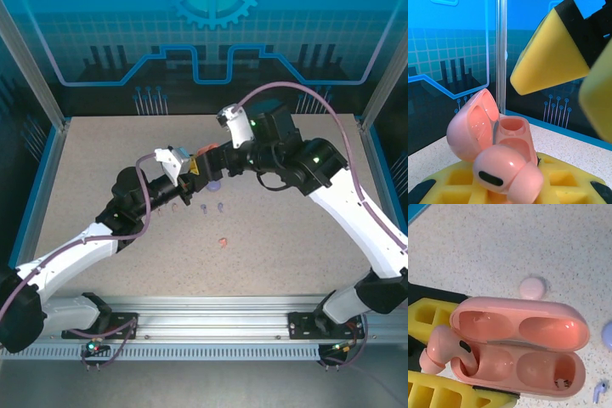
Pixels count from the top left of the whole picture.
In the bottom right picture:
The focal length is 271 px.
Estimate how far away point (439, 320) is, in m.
0.141
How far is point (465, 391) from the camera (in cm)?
12.3
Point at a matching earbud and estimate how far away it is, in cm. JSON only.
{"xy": [442, 349], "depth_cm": 12.0}
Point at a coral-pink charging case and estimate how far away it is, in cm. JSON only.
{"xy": [542, 373], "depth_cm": 12.1}
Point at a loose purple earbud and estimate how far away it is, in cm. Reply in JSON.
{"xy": [600, 389], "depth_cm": 40.1}
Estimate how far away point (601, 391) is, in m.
0.400
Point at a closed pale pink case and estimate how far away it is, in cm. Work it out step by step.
Position in the image: (532, 288)
Opposite edges: (519, 288), (546, 288)
Apparent size = 546 - 519 = 27 px
Physical size ≈ 5.0 cm
Distance from the camera = focal length × physical size / apparent size = 271 × 5.0 / 27 = 50.2 cm
